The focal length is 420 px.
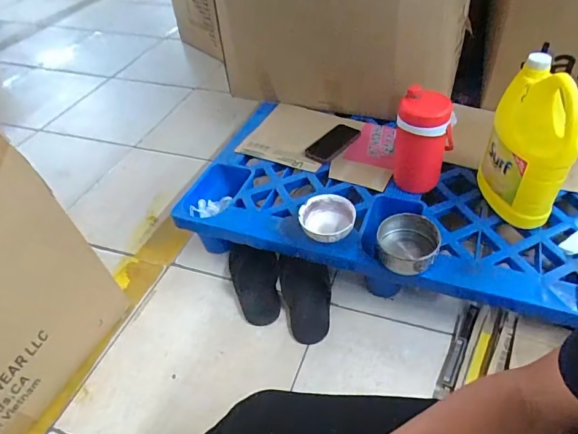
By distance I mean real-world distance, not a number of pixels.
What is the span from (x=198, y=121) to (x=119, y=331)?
90.3 centimetres

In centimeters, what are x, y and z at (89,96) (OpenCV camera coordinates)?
(-77.8, -47.1, 174.2)

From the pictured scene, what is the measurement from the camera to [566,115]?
0.702 meters

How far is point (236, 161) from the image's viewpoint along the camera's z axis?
1134 mm

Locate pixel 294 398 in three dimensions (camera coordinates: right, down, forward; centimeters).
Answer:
(0.8, 24.5, 57.7)

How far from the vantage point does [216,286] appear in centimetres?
103.0

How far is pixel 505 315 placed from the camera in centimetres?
82.1

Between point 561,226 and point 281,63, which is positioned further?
point 281,63

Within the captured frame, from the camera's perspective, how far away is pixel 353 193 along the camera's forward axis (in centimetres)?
98.1

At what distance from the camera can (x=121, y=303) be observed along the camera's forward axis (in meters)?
0.984

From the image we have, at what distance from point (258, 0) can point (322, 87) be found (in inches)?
14.55

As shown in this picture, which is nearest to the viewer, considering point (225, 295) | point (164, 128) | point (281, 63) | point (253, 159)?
point (225, 295)

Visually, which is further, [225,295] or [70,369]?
[225,295]

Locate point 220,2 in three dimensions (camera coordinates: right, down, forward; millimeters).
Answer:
(-197, -622, 1254)

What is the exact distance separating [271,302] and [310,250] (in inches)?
6.71

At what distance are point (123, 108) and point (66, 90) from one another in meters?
0.239

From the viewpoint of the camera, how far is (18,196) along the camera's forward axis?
0.652m

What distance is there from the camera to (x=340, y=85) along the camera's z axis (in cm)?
143.2

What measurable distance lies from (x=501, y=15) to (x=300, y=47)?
0.603 meters

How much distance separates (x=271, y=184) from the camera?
105.9 centimetres

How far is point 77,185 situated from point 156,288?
62.3 centimetres

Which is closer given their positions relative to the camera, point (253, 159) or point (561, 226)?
point (561, 226)

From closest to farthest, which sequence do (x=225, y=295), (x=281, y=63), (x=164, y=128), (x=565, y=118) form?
1. (x=565, y=118)
2. (x=225, y=295)
3. (x=281, y=63)
4. (x=164, y=128)
